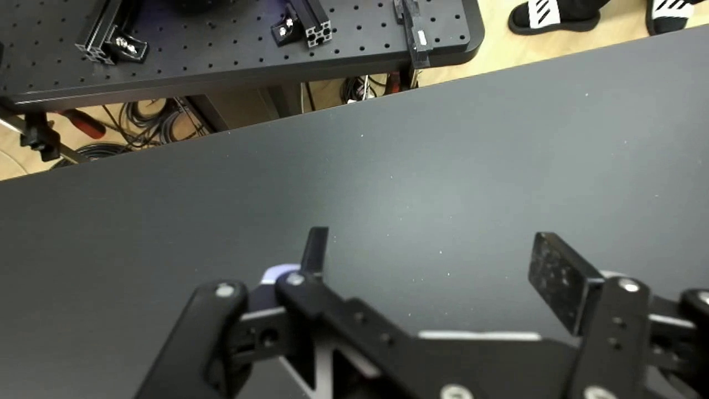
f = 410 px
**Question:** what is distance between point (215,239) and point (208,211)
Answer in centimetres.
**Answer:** 3.1 centimetres

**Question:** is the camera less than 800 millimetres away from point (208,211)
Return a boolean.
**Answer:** True

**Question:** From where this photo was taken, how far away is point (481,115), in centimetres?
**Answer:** 45.4 centimetres

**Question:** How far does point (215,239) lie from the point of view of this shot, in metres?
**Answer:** 0.422 metres

